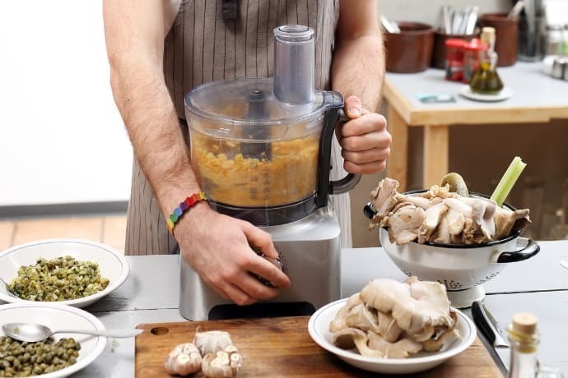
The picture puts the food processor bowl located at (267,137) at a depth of one hundred eighty-five centimetres.
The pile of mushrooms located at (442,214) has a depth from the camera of one hundred eighty-five centimetres.
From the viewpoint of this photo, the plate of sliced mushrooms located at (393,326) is one hundred sixty-nine centimetres away.
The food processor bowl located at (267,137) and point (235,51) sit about forty-two centimetres from each other.
